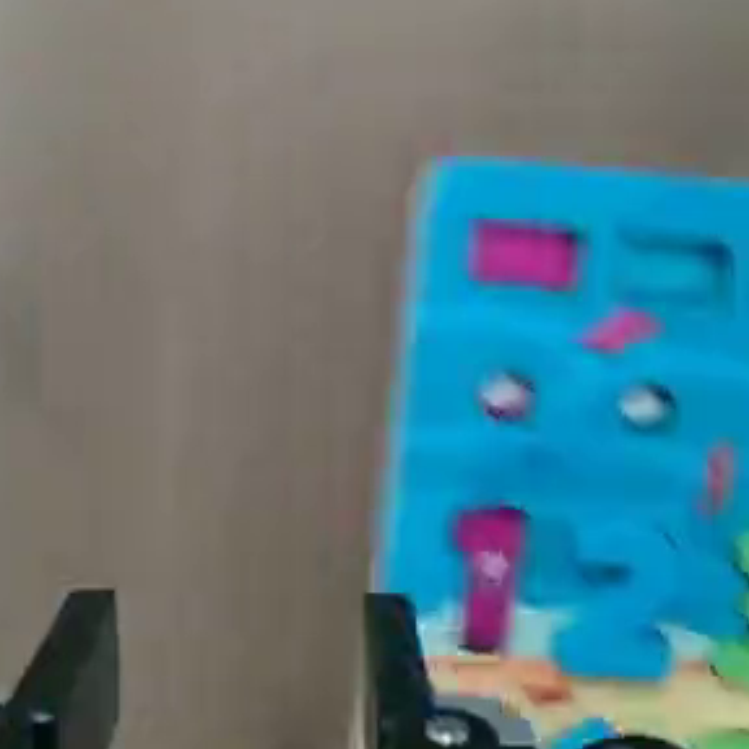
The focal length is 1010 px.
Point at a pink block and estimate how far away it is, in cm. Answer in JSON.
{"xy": [508, 250], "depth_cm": 22.8}
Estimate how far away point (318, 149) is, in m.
0.230
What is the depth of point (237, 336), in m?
0.240
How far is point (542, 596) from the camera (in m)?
0.243
